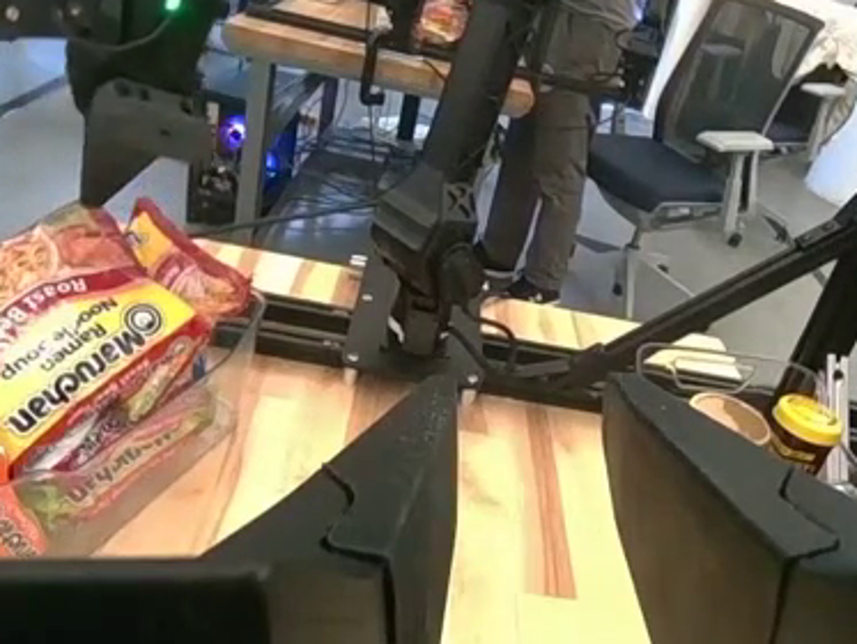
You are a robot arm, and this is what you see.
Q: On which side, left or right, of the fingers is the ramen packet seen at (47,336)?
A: left
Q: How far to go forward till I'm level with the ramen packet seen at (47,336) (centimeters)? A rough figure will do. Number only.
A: 27
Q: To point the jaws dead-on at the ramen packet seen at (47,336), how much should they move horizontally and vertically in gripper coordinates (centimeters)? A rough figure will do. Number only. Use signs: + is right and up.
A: [-24, -11]
